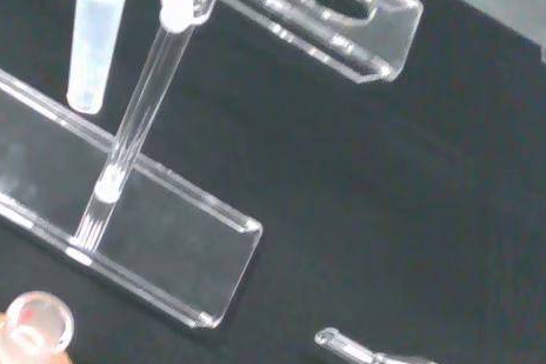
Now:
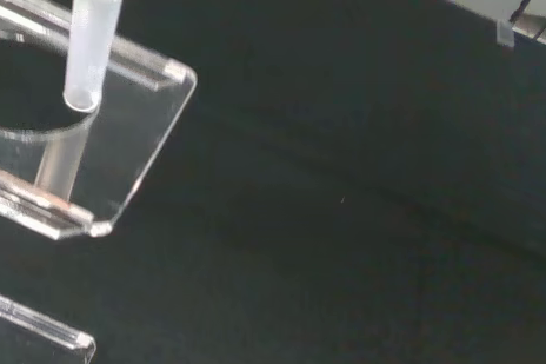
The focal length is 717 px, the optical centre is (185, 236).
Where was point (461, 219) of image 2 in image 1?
[519, 188]
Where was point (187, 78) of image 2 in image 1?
[411, 7]
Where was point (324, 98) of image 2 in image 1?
[409, 85]
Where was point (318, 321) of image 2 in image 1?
[415, 241]
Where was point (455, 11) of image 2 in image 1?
[509, 33]
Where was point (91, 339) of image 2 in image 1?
[258, 225]
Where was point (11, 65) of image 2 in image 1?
hidden
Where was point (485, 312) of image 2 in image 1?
[539, 255]
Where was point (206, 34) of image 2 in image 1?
hidden
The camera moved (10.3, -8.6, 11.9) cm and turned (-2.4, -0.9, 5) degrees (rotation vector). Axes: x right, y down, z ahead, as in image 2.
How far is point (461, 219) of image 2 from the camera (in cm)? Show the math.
Match in image 1: (519, 188)
Lens distortion: small
With the camera's turn undone = (519, 188) rotated by (2.4, 0.9, -5) degrees = (528, 127)
Shift in y = 127 - 219 = -92 px
Pixels from centre = 127 - 236 = -109 px
Depth = (focal length × move down - pixels from centre × move ahead) / shift = (717 × (-8.6) - (-109) × 11.9) / (-92) = (-6166.2 - (-1297.1)) / (-92) = -4869.1 / (-92) = 52.9 cm
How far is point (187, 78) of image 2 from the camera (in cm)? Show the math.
Match in image 1: (411, 7)
Lens distortion: small
With the camera's turn undone = (411, 7) rotated by (2.4, 0.9, -5) degrees = (404, -48)
Shift in x = 404 - 187 = 217 px
Pixels from centre = 404 - 185 = 219 px
Depth = (focal length × move right - pixels from centre × move ahead) / shift = (717 × 10.3 - 219 × 11.9) / 217 = (7385.1 - 2606.1) / 217 = 4779 / 217 = 22.0 cm
